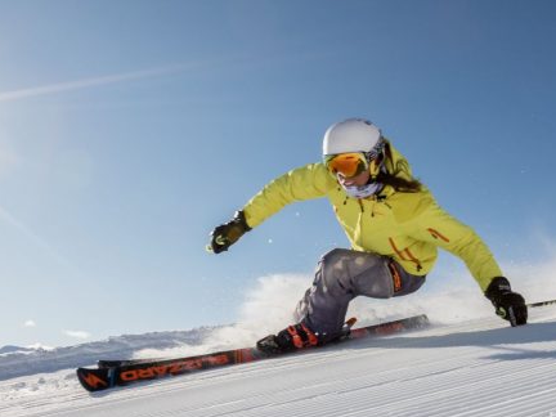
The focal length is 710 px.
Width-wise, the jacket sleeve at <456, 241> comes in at 0.14 m.
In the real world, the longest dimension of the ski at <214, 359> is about 1.57 m.
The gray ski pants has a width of 0.36 m.
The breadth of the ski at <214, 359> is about 0.07 m.
